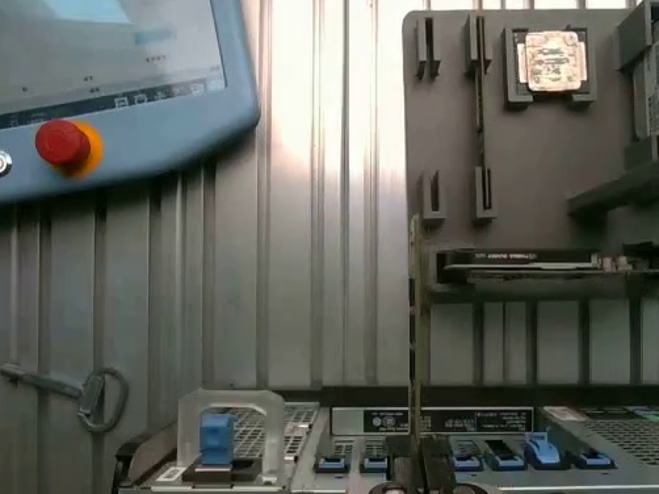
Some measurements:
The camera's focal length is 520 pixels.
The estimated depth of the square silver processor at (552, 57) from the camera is 369 millimetres.
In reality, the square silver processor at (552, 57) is 50 millimetres wide.
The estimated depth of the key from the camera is 369 millimetres.
